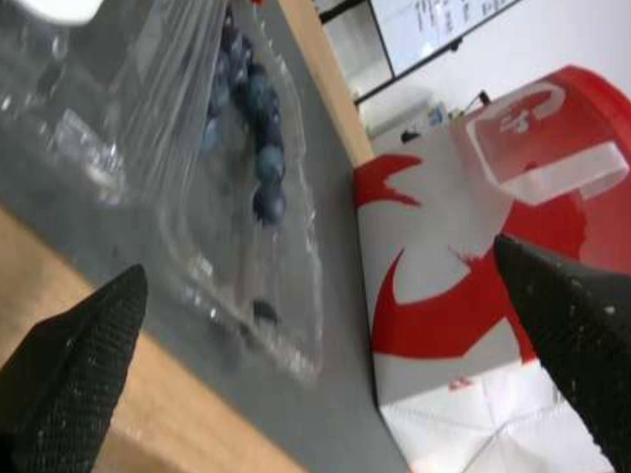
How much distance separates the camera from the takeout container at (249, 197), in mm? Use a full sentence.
The range from the camera to the takeout container at (249, 197) is 263 mm.
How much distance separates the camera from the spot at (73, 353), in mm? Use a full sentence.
The range from the camera to the spot at (73, 353) is 79 mm.
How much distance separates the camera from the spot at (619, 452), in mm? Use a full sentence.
The range from the camera to the spot at (619, 452) is 83 mm.
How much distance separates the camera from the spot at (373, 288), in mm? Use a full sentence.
The range from the camera to the spot at (373, 288) is 479 mm.
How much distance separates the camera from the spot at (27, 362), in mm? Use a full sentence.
The range from the camera to the spot at (27, 362) is 76 mm.
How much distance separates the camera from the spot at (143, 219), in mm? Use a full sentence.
The range from the camera to the spot at (143, 219) is 167 mm.
